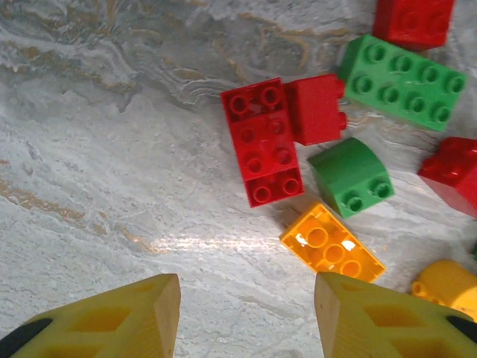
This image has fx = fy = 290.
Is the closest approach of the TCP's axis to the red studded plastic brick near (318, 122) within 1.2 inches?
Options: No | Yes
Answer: No
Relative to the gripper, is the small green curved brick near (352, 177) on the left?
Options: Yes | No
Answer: No
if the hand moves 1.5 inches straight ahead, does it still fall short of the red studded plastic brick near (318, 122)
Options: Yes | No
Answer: Yes
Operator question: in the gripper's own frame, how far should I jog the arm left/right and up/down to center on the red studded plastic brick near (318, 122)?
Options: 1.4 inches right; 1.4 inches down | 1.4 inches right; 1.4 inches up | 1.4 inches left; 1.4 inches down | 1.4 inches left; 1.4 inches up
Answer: 1.4 inches right; 1.4 inches up
